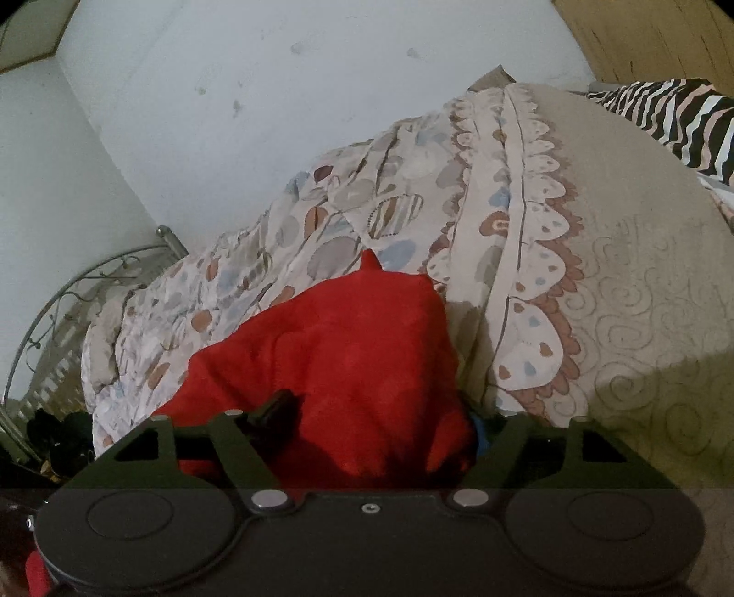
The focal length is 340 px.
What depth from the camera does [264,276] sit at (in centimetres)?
55.8

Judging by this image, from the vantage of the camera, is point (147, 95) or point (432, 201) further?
point (147, 95)

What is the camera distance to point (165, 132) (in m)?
1.408

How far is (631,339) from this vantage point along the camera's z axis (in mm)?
100

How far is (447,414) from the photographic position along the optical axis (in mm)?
123

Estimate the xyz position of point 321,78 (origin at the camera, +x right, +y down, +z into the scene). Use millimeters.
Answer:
(-204, -974, 1144)

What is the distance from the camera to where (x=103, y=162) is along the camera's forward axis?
4.952ft

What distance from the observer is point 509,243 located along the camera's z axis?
0.672ft

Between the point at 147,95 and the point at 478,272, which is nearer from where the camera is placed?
the point at 478,272

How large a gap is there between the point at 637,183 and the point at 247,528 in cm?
27.9

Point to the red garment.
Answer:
[349, 363]

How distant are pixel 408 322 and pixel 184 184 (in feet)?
6.338

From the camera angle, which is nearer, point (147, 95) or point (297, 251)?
point (297, 251)

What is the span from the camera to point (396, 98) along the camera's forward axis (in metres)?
1.144

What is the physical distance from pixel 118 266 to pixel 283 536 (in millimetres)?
2018

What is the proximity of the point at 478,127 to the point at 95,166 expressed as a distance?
2.246 meters

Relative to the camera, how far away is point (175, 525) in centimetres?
4.4

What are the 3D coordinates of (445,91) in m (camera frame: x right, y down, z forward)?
(0.280, -0.859, 1.077)
